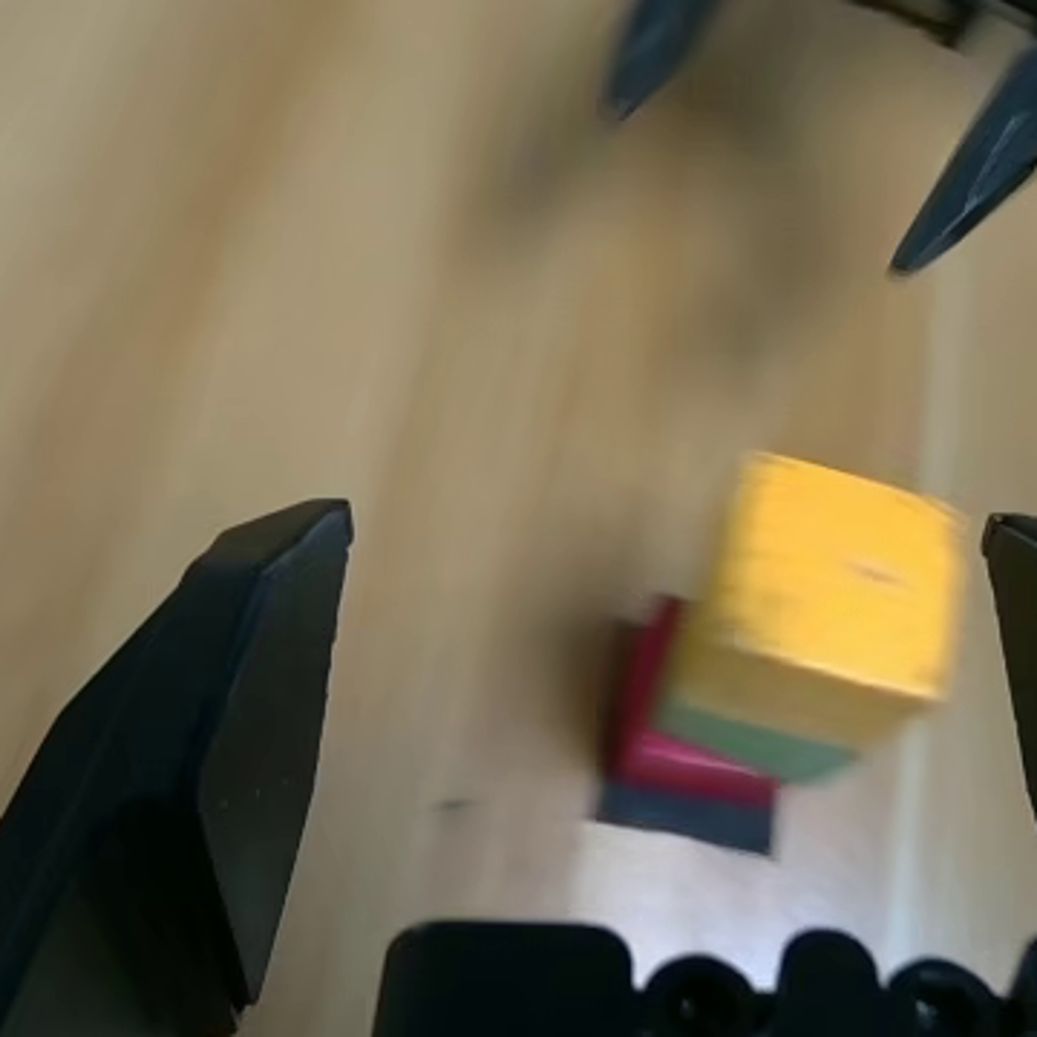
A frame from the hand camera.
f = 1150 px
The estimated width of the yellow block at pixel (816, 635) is 4.5 cm.
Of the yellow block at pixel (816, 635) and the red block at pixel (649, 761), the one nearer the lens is the yellow block.
